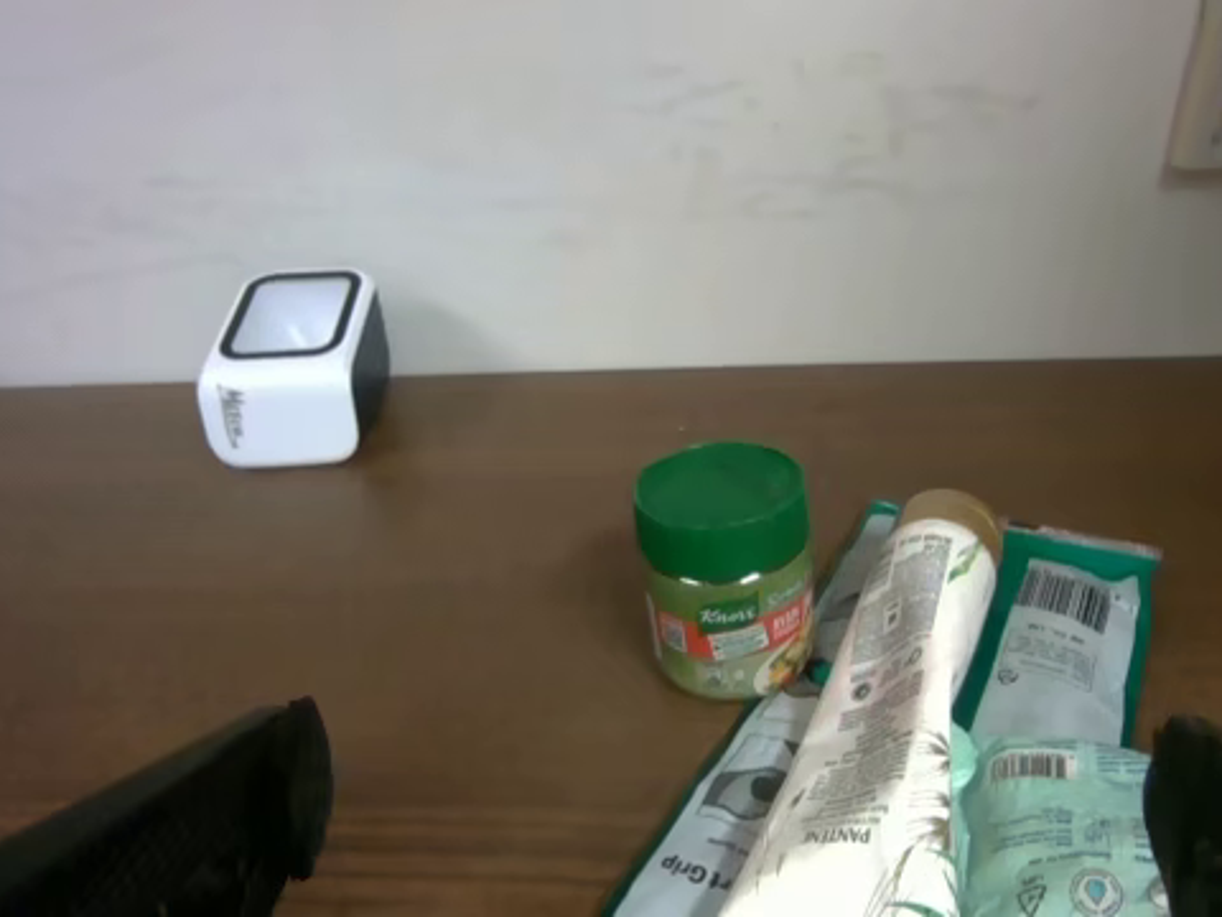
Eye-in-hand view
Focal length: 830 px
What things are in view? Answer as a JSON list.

["white and black scanner-like device", "Knorr jar", "Pantene bottle", "green and white packets with a barcode", "light teal package", "wooden table", "wall", "black gripper fingers"]

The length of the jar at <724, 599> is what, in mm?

98

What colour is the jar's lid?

Green

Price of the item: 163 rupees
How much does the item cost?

The item costs 163 rupees.

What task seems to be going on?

A gripper seems to be picking up or sorting packaged goods, perhaps to scan their barcodes.

